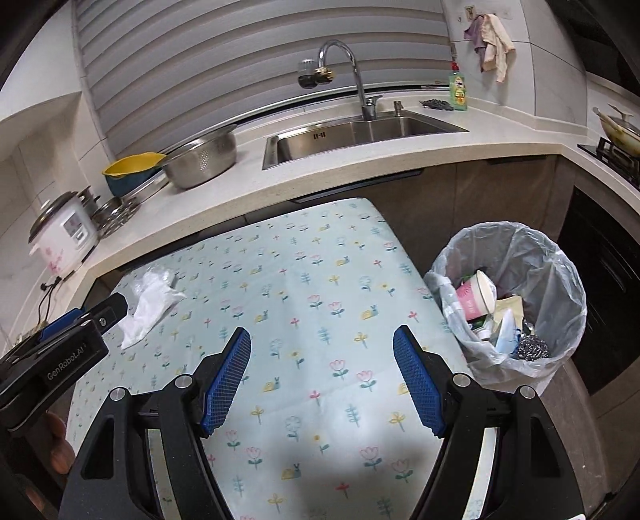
camera to the spot at (531, 294) distance pls
[centimeters] Tell me briefly.
=> It's roughly 33.3 centimeters from the lens.
camera to the spot at (395, 249) longer than camera to the spot at (348, 59)?
=> Nope
Could you work out the distance between the trash bin @ (516, 296) and the spot at (413, 71), in centimeters? Tell me briefly.
=> That's roughly 103.7 centimeters.
The spot at (230, 70) — depth, in centimeters? Tell me briefly.
=> Depth: 69.4 centimeters.
